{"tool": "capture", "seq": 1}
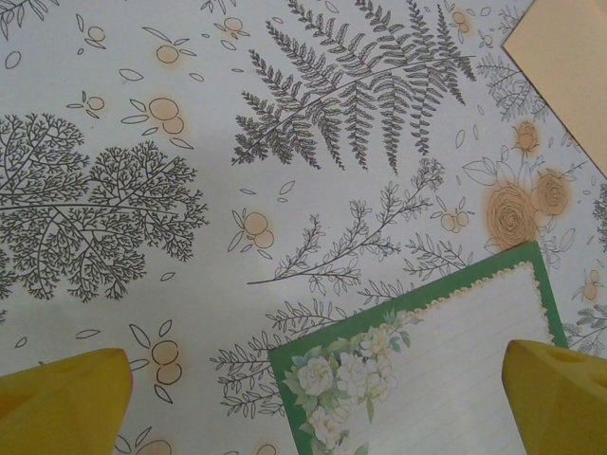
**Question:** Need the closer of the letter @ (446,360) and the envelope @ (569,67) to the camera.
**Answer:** The letter

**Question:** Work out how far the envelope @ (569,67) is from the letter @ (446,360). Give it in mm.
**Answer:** Approx. 222 mm

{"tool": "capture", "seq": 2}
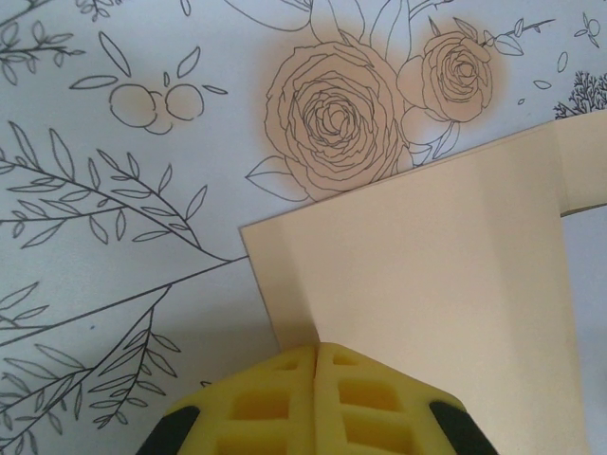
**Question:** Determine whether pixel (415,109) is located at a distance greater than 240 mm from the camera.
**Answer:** Nope

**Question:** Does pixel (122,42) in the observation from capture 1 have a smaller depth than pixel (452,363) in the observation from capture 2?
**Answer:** Nope

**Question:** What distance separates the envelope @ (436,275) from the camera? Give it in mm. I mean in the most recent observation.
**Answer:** Approx. 107 mm

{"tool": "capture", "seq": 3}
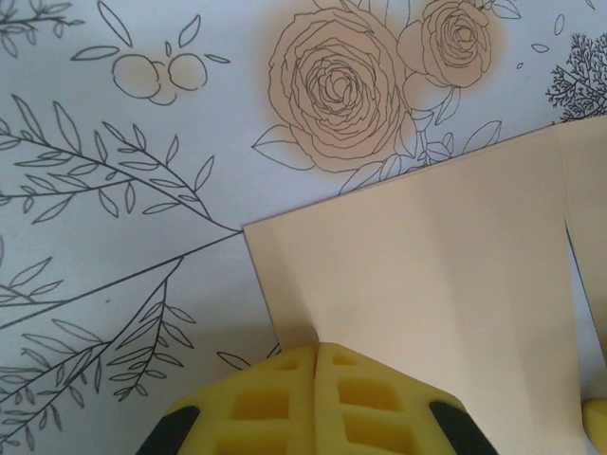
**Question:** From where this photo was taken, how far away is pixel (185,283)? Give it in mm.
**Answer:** Approx. 83 mm

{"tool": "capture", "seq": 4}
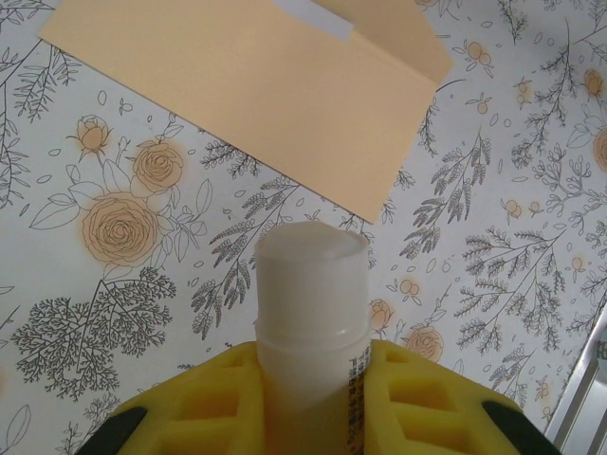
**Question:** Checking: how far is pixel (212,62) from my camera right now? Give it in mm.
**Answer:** Approx. 221 mm

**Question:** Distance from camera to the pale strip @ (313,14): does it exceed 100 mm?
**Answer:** Yep

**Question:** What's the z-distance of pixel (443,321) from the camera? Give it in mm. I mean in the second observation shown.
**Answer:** Approx. 108 mm

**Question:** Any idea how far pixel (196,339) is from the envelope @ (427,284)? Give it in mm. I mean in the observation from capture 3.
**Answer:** Approx. 65 mm

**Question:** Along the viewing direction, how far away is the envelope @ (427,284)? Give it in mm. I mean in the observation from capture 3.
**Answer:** Approx. 106 mm

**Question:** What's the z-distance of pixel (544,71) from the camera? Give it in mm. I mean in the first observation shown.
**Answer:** Approx. 244 mm

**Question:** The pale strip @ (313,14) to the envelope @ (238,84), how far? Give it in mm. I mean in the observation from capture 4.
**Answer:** Approx. 70 mm

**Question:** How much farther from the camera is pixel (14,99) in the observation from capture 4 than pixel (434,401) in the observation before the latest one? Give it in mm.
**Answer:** 133 mm

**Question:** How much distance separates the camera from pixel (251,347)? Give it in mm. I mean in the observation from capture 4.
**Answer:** Approx. 87 mm

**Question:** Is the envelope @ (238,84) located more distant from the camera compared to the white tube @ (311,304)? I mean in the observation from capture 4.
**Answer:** Yep

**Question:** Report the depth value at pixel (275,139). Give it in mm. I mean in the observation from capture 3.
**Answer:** Approx. 89 mm

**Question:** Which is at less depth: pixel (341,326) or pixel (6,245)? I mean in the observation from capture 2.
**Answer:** Pixel (6,245)

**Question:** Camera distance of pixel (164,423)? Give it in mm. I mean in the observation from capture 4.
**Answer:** Approx. 61 mm

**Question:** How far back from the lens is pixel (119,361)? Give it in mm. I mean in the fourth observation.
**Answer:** Approx. 200 mm

